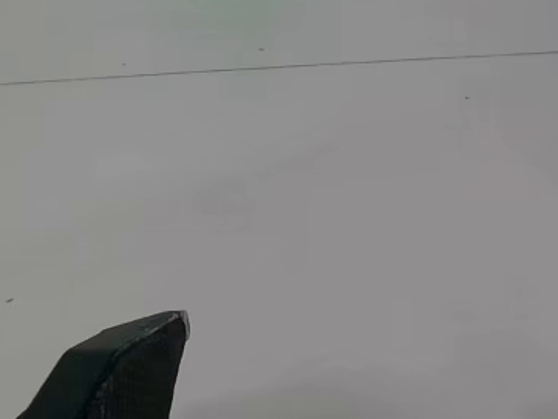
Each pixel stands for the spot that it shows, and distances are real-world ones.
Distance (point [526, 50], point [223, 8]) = 15.9cm
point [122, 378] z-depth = 7.5cm
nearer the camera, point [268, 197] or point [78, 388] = point [78, 388]
